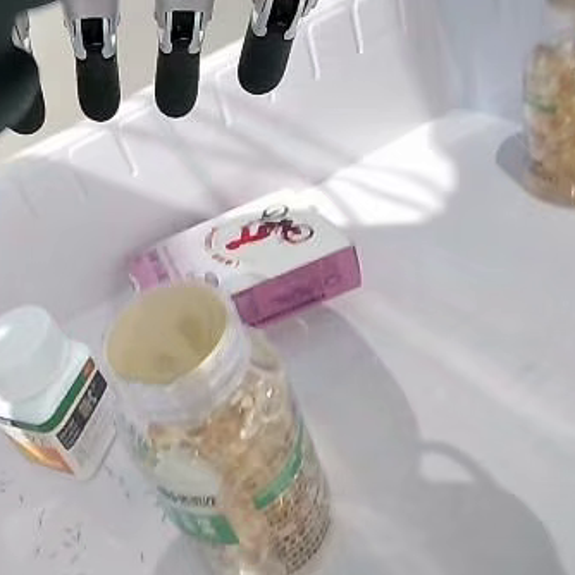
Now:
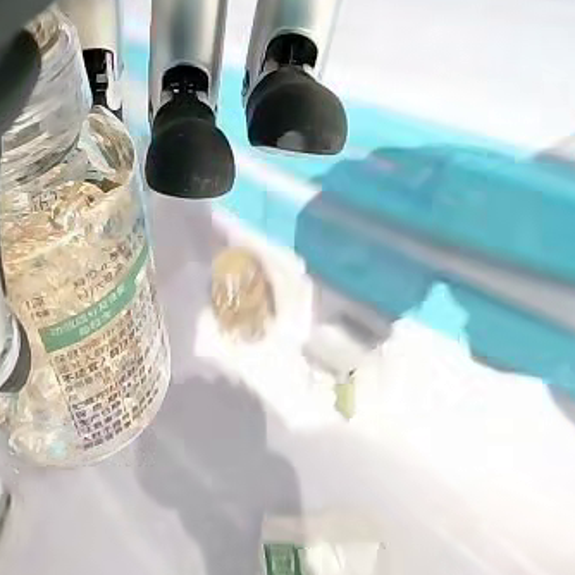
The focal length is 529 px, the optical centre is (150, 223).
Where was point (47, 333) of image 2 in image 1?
moved
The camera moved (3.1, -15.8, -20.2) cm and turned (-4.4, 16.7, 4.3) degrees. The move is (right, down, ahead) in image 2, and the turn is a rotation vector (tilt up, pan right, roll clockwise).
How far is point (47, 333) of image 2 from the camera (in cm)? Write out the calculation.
Match in image 1: it moved, so can't triangulate
Estimated depth ≈ 10.7 cm
